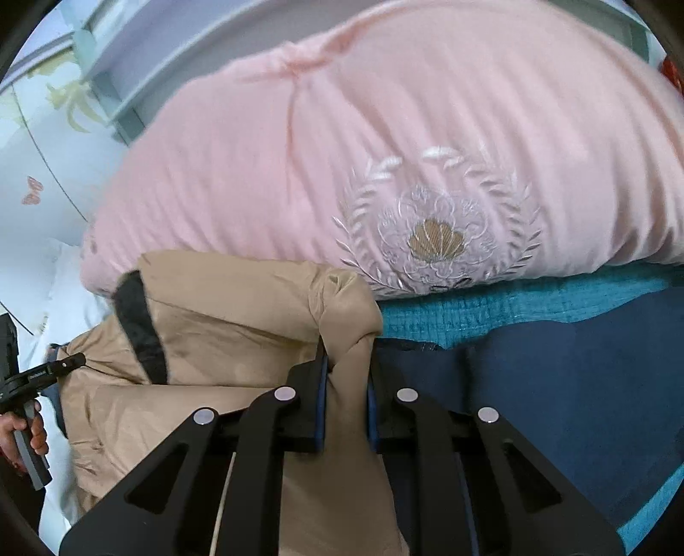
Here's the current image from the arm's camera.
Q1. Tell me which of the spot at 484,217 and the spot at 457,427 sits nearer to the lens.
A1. The spot at 457,427

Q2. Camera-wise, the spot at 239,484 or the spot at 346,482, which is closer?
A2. The spot at 239,484

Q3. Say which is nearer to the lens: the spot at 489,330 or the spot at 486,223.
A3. The spot at 486,223

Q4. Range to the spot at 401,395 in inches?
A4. 2.9 inches

